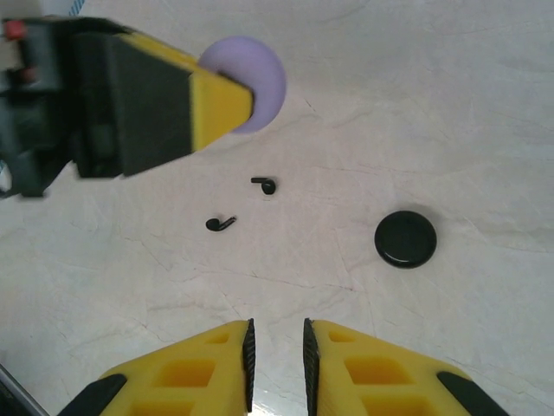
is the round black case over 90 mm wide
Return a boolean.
False
